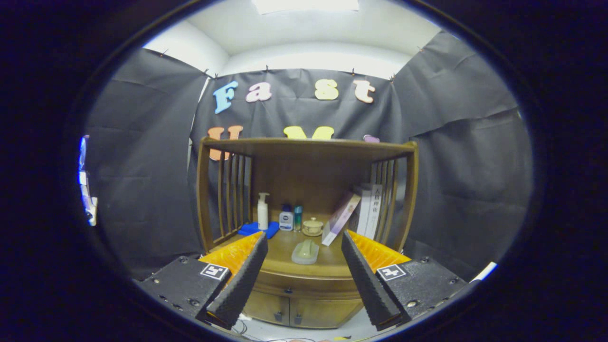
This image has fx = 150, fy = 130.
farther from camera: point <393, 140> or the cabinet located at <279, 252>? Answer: Point <393, 140>.
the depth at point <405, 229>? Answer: 28.5 cm.
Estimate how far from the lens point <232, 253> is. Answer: 9.1 cm.
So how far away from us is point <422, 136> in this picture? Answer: 80.9 cm.
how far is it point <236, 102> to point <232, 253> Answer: 136.3 cm.
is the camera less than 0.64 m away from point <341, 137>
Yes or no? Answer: No.
